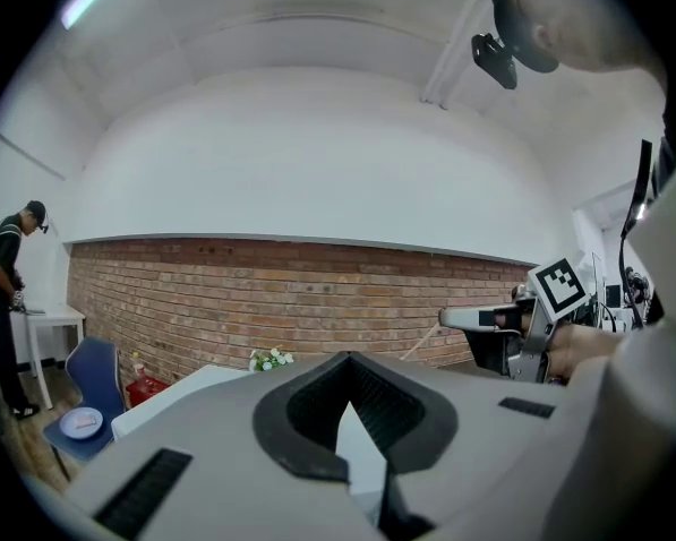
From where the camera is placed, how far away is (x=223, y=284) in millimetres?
801

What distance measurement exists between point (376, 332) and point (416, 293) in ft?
0.999

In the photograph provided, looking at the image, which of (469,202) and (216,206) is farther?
(469,202)

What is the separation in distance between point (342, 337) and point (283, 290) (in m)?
0.377

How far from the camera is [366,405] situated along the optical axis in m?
0.085

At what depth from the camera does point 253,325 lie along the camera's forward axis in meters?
0.788

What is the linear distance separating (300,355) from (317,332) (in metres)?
0.149

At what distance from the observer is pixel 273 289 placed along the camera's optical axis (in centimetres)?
82.2

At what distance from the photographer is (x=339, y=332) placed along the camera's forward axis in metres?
0.822

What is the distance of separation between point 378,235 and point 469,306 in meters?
0.767

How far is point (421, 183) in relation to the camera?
824mm

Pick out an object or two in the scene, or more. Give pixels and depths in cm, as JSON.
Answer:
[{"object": "red brick wall", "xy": [321, 299], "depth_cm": 83.7}, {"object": "flowers", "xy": [270, 359], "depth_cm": 62.4}]

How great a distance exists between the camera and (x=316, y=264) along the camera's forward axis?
0.857 metres

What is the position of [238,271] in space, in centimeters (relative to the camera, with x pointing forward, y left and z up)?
(81.8, 51.5, -0.3)

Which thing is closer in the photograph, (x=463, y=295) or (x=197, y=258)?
(x=197, y=258)

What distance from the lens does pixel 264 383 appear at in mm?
66

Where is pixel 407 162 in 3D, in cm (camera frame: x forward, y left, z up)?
(83.3, -38.9, 61.8)

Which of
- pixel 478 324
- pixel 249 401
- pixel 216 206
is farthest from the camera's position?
pixel 216 206
